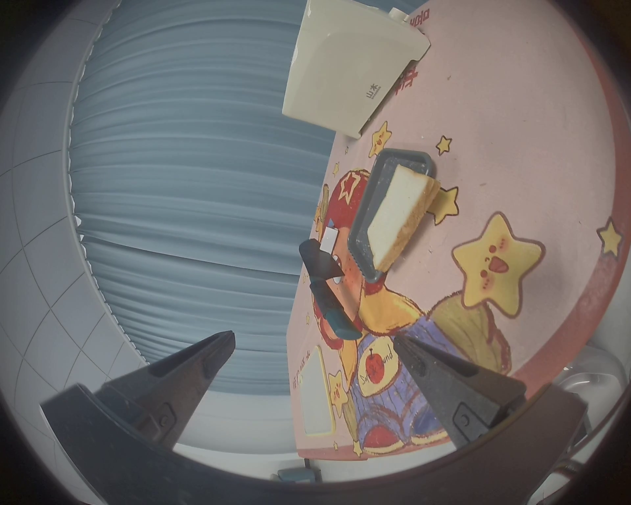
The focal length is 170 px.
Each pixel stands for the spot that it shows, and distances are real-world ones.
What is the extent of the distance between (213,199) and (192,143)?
36.5 cm

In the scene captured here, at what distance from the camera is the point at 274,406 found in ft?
8.167

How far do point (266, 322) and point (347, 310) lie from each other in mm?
1493

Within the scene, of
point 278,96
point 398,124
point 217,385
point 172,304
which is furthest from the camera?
point 217,385

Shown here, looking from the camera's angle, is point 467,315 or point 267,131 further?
point 267,131

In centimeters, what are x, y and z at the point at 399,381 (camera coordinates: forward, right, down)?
(13.7, 8.6, 13.1)

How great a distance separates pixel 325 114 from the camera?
0.253 m

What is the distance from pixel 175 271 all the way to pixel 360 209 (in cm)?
144.9

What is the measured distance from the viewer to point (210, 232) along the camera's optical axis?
102.0 centimetres

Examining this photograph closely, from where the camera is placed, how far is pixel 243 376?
2.138 m

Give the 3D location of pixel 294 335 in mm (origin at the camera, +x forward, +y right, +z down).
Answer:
(649, -85, 339)

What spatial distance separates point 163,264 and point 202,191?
68.9cm

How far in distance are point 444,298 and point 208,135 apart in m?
1.165

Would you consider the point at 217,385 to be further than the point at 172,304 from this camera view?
Yes

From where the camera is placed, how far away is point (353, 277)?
0.264 m

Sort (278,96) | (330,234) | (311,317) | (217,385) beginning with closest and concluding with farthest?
(330,234)
(311,317)
(278,96)
(217,385)

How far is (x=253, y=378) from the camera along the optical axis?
2.199 metres

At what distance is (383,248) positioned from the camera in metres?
0.159

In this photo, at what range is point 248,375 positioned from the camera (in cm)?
212.0

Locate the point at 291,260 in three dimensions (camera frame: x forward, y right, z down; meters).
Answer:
(1.235, -0.172, 0.061)

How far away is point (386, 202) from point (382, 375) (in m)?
0.197

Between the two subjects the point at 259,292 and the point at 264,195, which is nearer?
the point at 264,195

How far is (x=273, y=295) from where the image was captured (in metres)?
1.354
